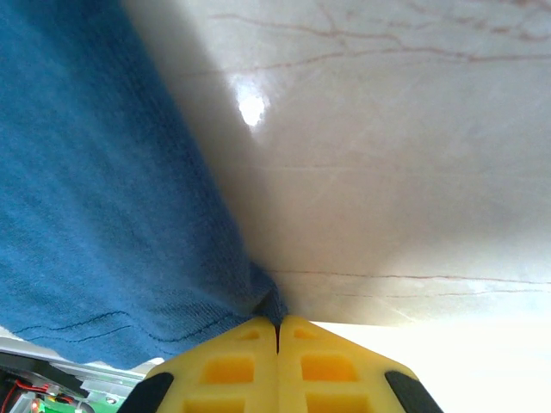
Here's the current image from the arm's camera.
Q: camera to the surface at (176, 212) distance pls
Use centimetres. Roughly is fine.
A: 7 centimetres.
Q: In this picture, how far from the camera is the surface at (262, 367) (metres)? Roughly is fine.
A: 0.07 metres.
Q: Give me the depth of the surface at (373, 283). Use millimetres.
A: 75 millimetres.
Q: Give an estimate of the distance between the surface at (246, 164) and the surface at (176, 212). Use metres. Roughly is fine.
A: 0.02 metres.
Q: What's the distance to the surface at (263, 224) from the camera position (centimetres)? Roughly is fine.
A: 7 centimetres.
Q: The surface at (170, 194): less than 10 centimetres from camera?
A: Yes.
